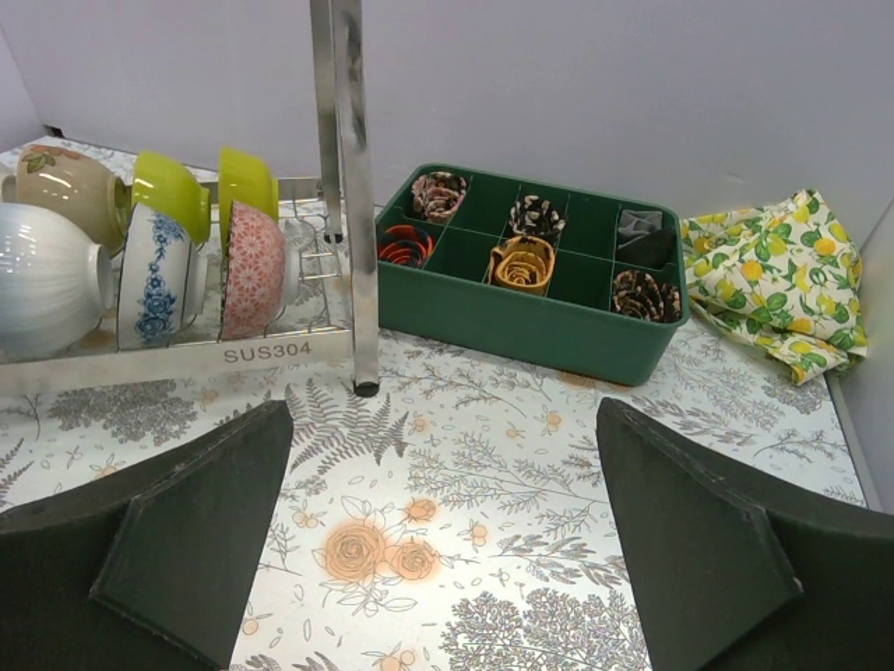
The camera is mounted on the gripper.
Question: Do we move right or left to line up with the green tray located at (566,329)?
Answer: Right

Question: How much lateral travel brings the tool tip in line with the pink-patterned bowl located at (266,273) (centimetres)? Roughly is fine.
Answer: 14cm left

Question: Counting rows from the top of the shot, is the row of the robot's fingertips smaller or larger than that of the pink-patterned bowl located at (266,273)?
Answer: Larger

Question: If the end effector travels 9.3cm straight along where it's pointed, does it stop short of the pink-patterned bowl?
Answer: Yep

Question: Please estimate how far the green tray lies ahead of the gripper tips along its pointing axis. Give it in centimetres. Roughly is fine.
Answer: Approximately 24cm

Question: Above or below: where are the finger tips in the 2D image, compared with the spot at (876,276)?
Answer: Below

